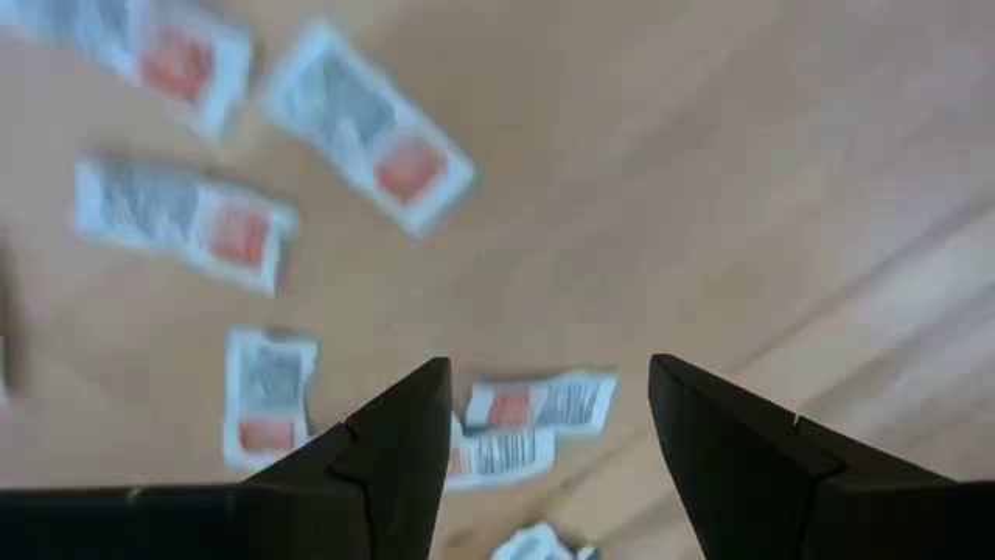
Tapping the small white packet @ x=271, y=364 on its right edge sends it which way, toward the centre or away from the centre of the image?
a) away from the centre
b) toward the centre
a
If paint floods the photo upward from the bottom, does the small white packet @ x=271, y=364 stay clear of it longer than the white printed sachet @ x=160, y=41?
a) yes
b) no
b
